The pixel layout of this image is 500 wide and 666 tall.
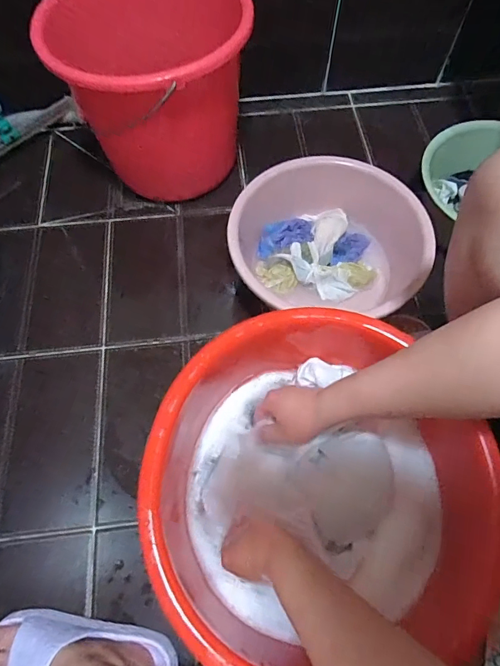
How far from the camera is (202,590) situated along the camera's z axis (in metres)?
0.466

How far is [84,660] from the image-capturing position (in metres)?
0.515

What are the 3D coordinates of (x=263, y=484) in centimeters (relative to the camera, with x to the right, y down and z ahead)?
(1.6, 18.8, 52.8)

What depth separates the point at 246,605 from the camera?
1.508 ft

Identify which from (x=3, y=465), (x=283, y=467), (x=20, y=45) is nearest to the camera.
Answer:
(x=283, y=467)

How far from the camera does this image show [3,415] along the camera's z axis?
0.748 meters

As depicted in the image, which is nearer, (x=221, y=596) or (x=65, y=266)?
(x=221, y=596)

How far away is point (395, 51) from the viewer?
1334 mm

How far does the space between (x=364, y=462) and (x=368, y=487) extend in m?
0.028

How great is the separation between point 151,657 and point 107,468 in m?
0.265

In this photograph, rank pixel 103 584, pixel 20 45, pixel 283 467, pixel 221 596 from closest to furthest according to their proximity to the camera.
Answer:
pixel 221 596
pixel 283 467
pixel 103 584
pixel 20 45

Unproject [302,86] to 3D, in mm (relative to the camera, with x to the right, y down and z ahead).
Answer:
(147, -693, 1145)

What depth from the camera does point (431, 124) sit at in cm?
109.9

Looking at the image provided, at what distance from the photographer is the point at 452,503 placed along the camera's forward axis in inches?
20.71

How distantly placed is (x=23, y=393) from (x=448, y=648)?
2.422 feet

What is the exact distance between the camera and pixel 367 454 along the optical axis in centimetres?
50.6

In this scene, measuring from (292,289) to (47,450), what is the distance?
538 millimetres

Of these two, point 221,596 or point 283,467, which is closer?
point 221,596

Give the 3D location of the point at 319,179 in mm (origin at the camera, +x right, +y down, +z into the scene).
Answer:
(137, -302, 807)

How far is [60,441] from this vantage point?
0.783 meters

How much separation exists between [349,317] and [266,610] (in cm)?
32.9

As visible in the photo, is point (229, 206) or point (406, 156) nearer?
point (229, 206)

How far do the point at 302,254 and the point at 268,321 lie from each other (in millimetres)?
372
